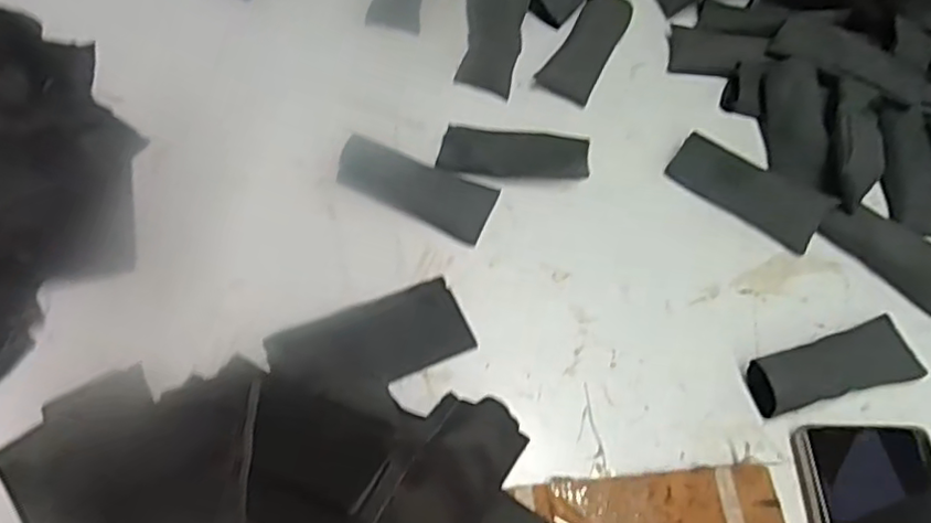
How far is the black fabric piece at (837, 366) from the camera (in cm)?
41.4
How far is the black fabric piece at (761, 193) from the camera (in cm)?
48.1
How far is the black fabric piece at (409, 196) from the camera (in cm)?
47.3
